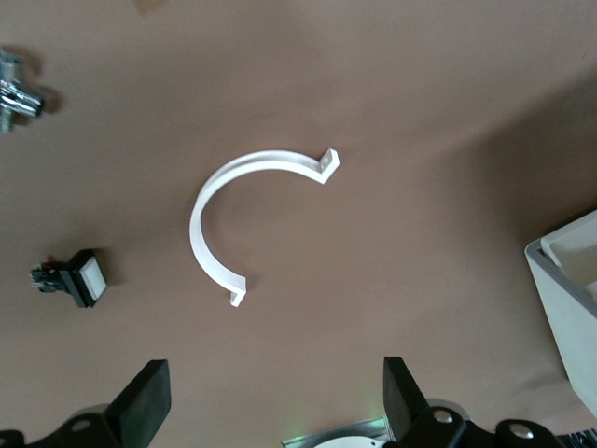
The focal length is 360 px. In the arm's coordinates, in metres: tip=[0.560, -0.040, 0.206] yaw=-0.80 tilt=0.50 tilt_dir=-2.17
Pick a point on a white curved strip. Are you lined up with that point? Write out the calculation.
White curved strip: at (286, 161)
Where the gripper would land: (264, 170)
Error right in the image ≈ 0.021 m
Error up in the image ≈ 0.013 m
Image right, in the arm's axes = (cos(yaw), sin(yaw)) = (cos(-0.80), sin(-0.80)) = (0.697, -0.717)
Image up, in the arm's axes = (-sin(yaw), cos(yaw)) = (0.717, 0.697)
Move = error right · image right + error up · image up = 0.021 · (0.697, -0.717) + 0.013 · (0.717, 0.697) = (0.024, -0.006) m
New position = tip + move = (0.560, -0.040) + (0.024, -0.006) = (0.584, -0.046) m
Distance to move = √(0.024² + (-0.006)²) = 0.025 m
Lined up (within 0.02 m)? 0.025 ≥ 0.02, so no
